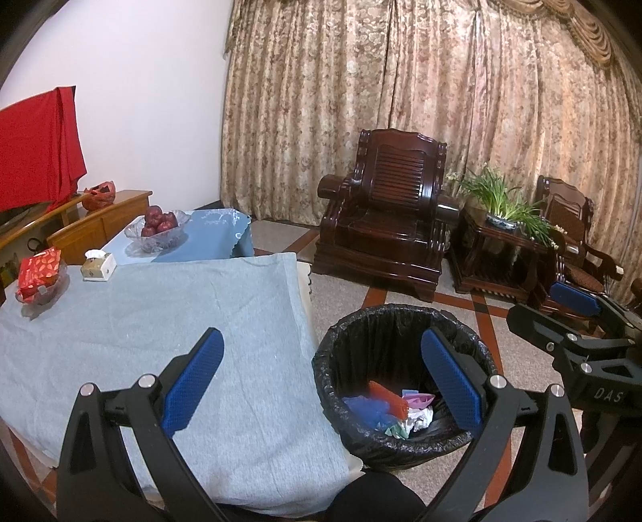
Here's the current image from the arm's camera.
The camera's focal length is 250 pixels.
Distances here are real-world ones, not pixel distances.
> The spot at (427, 122) from the spot at (169, 333), distance?
They're about 215 centimetres apart.
> Camera distance of the spot at (388, 423)?
Maybe 44 centimetres.
> What depth would a depth sensor at the camera report for the spot at (169, 333)?
I'd say 43 centimetres.
> Could you figure out which of the spot at (415, 111) and the spot at (372, 463) is farther away?
The spot at (415, 111) is deeper.
